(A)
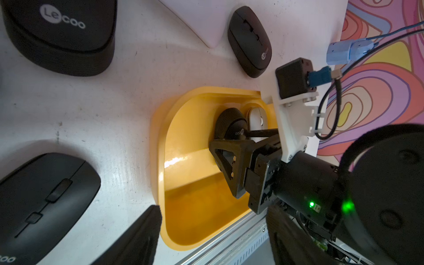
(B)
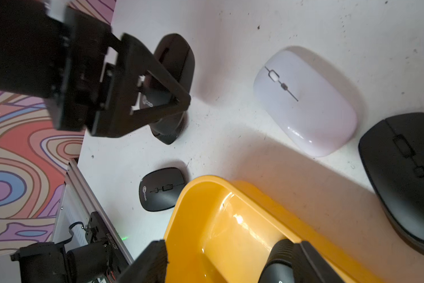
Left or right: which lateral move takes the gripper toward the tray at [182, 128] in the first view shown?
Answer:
left
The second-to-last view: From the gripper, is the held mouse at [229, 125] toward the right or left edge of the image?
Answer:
right
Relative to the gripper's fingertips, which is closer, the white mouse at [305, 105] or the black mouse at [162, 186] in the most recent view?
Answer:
white mouse
